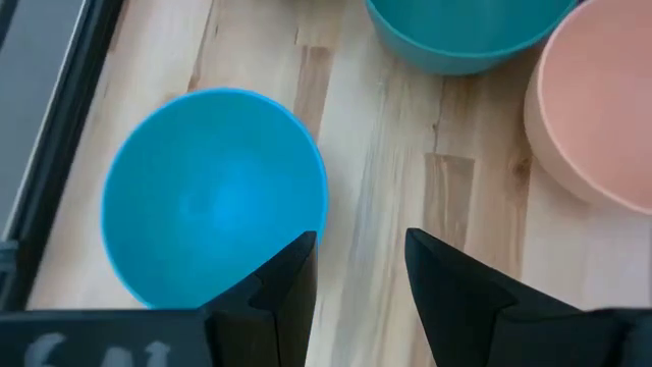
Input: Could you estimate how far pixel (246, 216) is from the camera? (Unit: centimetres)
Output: 27.1 centimetres
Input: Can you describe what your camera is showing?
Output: My black gripper fingers are open above a light wooden surface with a bright blue bowl, a teal bowl and a pink bowl on it.
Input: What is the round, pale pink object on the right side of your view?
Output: A pink bowl.
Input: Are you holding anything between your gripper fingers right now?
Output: No, there is nothing between my gripper fingers.
